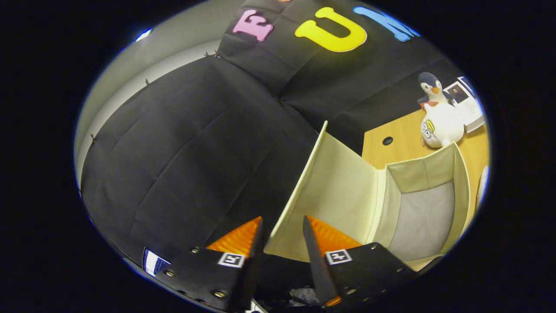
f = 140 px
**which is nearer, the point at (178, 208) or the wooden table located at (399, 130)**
the point at (178, 208)

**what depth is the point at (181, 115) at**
51.4 centimetres

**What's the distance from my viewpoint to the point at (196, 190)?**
48.5 centimetres

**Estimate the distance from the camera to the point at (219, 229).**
48.5 centimetres

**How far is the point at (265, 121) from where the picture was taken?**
74.7 centimetres

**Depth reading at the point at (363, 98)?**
60.2 centimetres

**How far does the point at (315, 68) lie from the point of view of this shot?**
60.1 centimetres

